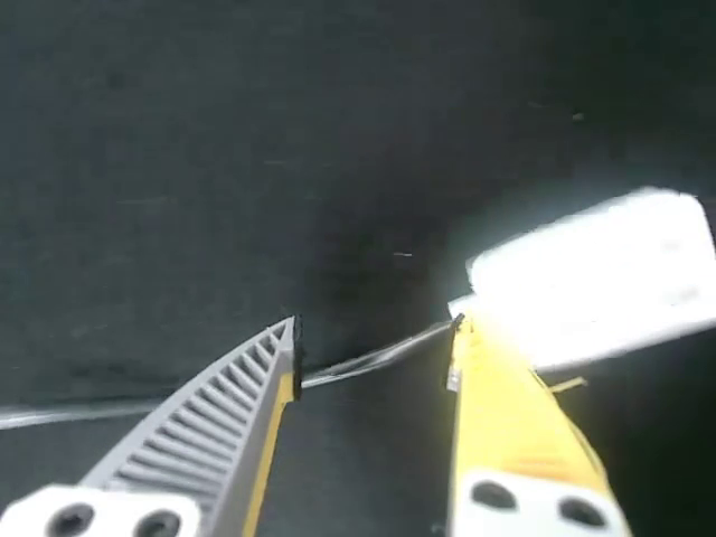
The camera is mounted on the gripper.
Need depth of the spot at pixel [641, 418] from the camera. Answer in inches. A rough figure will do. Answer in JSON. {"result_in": 5}
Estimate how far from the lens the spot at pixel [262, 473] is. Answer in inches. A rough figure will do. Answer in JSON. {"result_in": 4}
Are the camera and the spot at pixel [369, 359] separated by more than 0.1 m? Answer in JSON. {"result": true}
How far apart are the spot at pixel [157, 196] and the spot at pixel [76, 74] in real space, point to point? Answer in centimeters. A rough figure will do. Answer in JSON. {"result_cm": 4}
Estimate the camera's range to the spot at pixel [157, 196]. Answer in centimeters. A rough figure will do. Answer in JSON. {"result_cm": 14}
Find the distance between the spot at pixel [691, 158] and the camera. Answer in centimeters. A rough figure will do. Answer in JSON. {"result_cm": 13}
